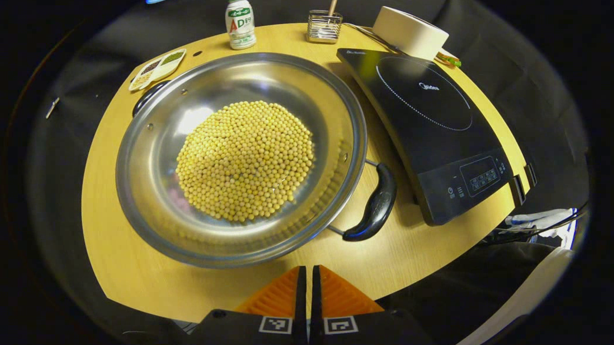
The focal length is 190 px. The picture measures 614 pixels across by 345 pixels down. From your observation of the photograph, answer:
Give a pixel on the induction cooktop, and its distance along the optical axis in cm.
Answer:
(433, 126), 20.5 cm

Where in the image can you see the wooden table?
(121, 261)

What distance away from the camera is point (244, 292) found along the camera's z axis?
0.166 metres

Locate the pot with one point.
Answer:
(242, 156)

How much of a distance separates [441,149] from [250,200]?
241 mm

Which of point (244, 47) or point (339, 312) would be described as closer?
point (339, 312)

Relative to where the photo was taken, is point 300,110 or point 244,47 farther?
point 244,47

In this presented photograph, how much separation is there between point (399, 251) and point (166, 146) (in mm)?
342

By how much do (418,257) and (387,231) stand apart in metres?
0.066

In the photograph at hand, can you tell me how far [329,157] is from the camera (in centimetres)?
20.3

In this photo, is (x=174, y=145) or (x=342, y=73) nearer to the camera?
(x=174, y=145)

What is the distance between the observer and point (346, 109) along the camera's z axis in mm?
185

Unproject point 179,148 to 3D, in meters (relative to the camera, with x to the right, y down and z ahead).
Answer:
(-0.171, -0.040, 0.211)

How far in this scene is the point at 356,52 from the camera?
0.264 m

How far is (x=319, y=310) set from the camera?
0.233 ft

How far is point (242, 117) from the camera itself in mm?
232

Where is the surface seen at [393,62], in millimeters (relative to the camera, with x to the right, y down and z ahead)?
(152, -227, 257)

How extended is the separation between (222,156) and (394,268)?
26.5 centimetres

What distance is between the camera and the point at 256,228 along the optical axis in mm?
183

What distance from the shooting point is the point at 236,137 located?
22.1 cm
